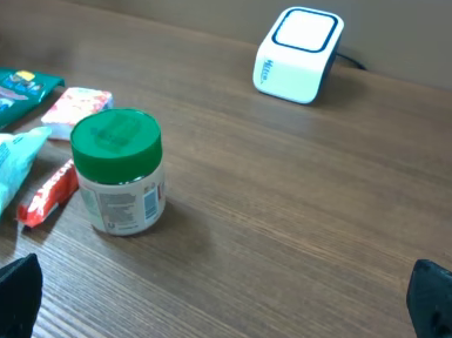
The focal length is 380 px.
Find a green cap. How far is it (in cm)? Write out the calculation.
Position in the image: (115, 137)
Edge pixels: (73, 151), (160, 140)
Span in the image = sqrt((160 - 73)**2 + (151 - 140)**2) = 88 px
Actual span ~ 6.0 cm
Depth = focal length * actual span / span in the image = 380 * 6.0 / 88 = 25.9 cm
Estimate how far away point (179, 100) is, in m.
0.49
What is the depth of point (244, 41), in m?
0.67
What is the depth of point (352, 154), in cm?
41.8
